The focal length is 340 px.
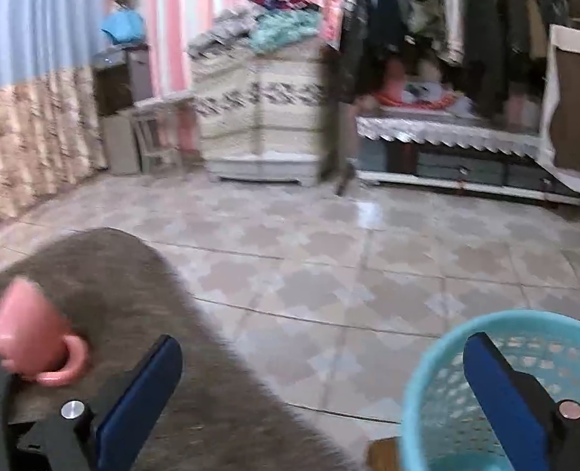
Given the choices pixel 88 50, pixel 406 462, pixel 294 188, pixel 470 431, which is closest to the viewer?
pixel 406 462

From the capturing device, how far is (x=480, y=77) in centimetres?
137.0

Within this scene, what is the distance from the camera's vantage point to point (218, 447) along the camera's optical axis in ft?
0.604

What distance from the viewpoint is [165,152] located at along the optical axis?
2440 mm

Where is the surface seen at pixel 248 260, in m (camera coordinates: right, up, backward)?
(-0.159, -0.094, -1.327)

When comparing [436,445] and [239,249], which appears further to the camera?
[239,249]

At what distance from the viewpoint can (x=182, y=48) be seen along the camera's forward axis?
2.249 meters

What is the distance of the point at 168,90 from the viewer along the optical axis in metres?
2.457

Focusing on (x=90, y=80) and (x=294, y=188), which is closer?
(x=294, y=188)

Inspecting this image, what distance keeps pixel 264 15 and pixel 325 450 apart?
6.658 ft

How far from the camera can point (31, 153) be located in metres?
1.971

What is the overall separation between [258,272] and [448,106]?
1540 millimetres

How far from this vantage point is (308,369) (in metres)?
0.839

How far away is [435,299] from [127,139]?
2.401 meters

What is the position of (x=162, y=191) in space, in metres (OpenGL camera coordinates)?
(-0.812, 0.277, -2.089)

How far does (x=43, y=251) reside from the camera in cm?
38.4

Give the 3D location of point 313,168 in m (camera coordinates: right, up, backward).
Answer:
(0.130, 0.375, -1.906)

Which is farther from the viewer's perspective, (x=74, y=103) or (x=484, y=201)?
(x=74, y=103)

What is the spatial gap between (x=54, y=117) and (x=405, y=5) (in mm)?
2477

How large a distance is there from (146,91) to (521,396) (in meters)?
2.856

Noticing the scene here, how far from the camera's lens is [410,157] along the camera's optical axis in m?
1.769

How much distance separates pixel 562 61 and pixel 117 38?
2838mm

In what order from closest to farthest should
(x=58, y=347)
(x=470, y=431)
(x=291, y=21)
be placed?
(x=58, y=347) → (x=470, y=431) → (x=291, y=21)
